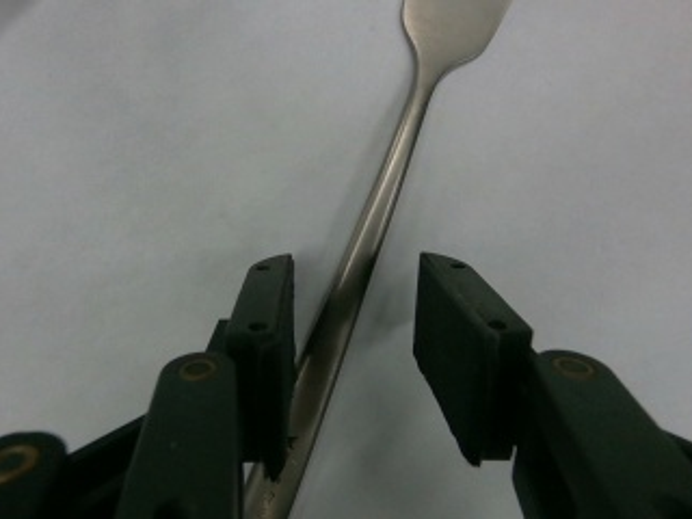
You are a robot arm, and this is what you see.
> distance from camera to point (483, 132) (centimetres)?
approx. 11.5 centimetres
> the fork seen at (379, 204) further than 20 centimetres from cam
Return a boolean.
false
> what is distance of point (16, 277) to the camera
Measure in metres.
approx. 0.104 metres
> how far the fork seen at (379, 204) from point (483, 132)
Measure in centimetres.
approx. 3.0 centimetres
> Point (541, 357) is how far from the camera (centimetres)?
approx. 6.9 centimetres
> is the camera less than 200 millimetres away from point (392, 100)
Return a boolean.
true
